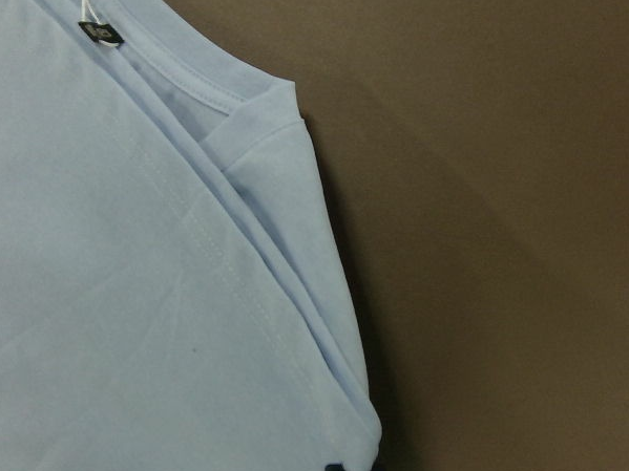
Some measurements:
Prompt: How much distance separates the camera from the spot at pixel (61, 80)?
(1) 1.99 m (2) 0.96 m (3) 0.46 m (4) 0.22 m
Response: 4

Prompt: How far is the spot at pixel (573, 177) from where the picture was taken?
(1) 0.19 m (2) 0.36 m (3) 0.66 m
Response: 1

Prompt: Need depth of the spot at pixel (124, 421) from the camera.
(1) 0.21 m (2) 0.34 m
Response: 1

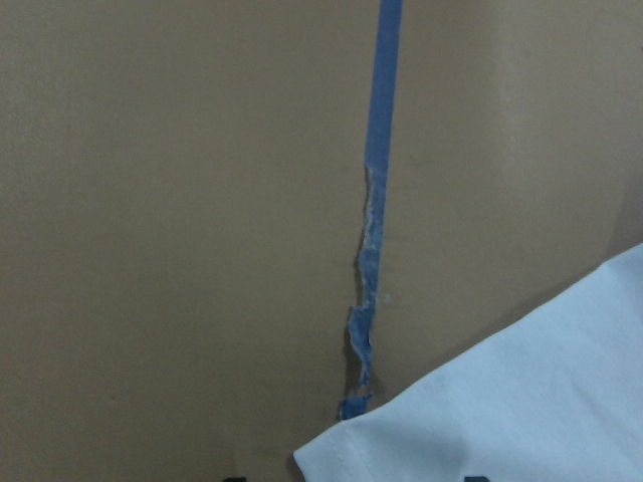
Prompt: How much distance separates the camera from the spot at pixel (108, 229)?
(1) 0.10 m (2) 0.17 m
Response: 2

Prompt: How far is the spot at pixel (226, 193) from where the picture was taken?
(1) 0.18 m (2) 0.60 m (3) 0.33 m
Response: 1

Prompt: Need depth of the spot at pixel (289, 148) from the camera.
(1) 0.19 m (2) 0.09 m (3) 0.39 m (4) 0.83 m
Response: 1

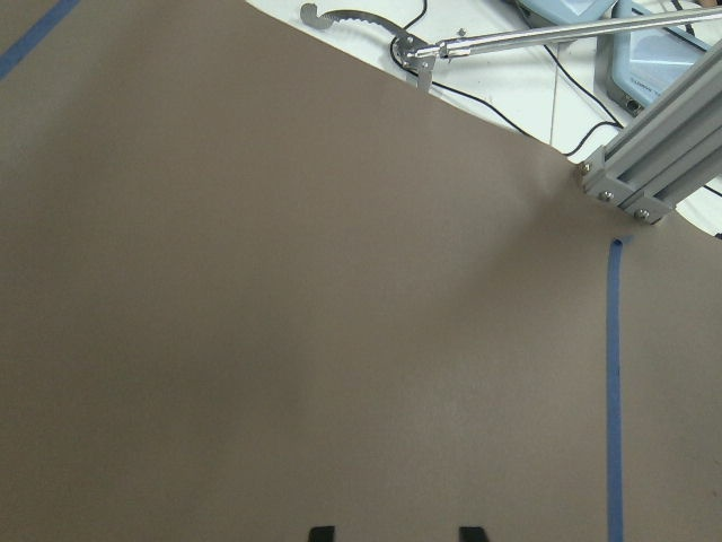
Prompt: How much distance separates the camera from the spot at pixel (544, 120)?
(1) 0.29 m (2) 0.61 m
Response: 2

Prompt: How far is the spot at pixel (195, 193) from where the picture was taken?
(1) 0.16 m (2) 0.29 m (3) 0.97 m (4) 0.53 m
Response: 2

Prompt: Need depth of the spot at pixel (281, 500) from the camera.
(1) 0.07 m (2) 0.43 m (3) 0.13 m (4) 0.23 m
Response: 4

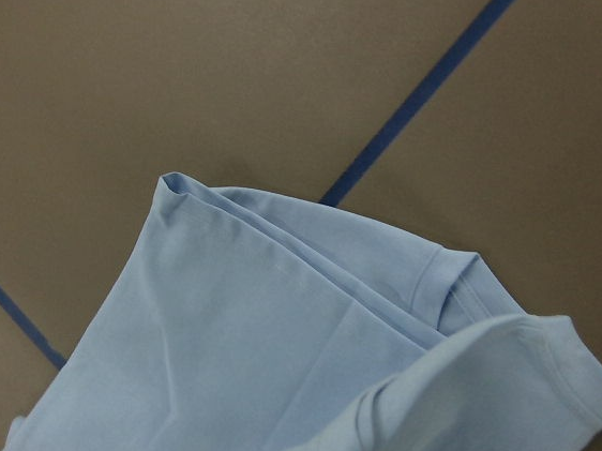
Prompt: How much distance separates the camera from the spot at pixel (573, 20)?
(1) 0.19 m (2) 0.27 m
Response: 2

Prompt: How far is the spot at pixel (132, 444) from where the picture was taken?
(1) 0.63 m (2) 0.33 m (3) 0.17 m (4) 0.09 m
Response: 2

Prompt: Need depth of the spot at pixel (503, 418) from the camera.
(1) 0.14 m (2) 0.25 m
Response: 2

